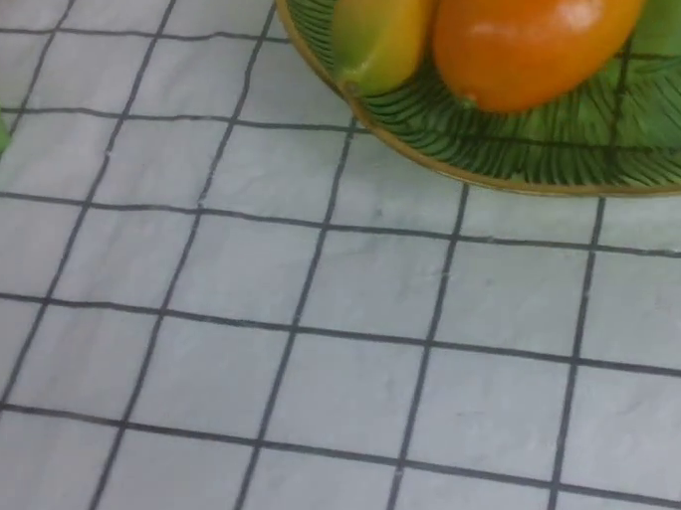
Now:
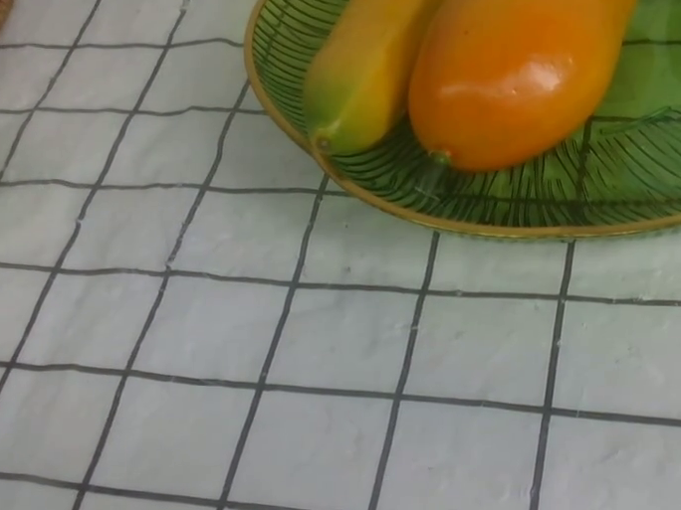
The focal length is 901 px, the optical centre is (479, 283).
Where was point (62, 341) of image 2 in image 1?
[97, 278]
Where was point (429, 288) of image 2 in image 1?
[460, 234]
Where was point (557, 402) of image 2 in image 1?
[584, 352]
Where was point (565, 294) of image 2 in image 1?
[595, 244]
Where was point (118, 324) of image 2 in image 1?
[151, 261]
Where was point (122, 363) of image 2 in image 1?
[158, 302]
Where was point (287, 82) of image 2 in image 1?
[313, 13]
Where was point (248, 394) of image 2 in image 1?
[282, 336]
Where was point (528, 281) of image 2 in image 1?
[558, 229]
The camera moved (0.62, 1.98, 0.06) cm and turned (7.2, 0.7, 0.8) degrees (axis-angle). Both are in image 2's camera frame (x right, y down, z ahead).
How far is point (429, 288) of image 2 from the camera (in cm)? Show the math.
In image 1: (460, 234)
Lens distortion: small
Without the rotation = (460, 234) rotated by (-7.2, -0.7, -0.8) degrees = (449, 348)
Parallax in y = 348 - 288 = 60 px
Pixels from centre = 348 - 283 = 65 px
Depth = (focal length * move down - pixels from centre * move ahead) / parallax = (901 * 1.98 - 65 * 0.06) / 60 = (1783.98 - 3.9) / 60 = 1780.08 / 60 = 29.7 cm
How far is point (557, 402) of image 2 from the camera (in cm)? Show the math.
In image 1: (584, 352)
Lens distortion: small
Without the rotation = (584, 352) rotated by (-7.2, -0.7, -0.8) degrees = (576, 466)
Parallax in y = 466 - 402 = 64 px
Pixels from centre = 466 - 283 = 183 px
Depth = (focal length * move down - pixels from centre * move ahead) / parallax = (901 * 1.98 - 183 * 0.06) / 64 = (1783.98 - 10.98) / 64 = 1773 / 64 = 27.7 cm
